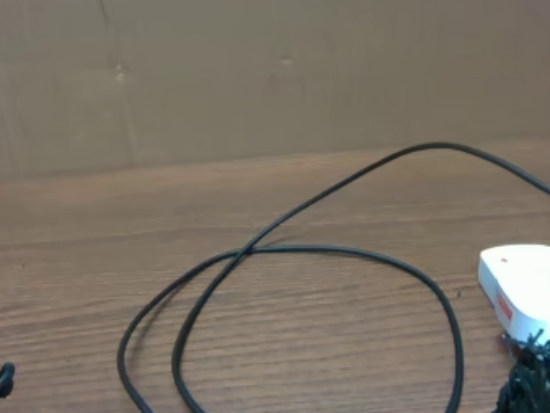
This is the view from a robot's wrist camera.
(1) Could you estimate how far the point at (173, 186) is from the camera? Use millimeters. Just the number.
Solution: 586
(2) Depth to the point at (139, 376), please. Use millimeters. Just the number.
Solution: 346
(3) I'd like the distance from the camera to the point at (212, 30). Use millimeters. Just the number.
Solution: 574
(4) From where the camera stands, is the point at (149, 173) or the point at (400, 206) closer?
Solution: point at (400, 206)
